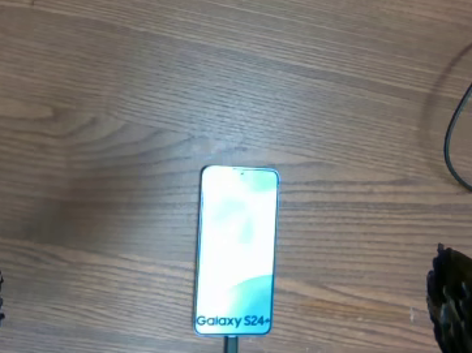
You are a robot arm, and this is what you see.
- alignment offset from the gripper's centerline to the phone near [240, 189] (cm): 3.7 to the right and 16.1 down
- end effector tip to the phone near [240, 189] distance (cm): 31.2
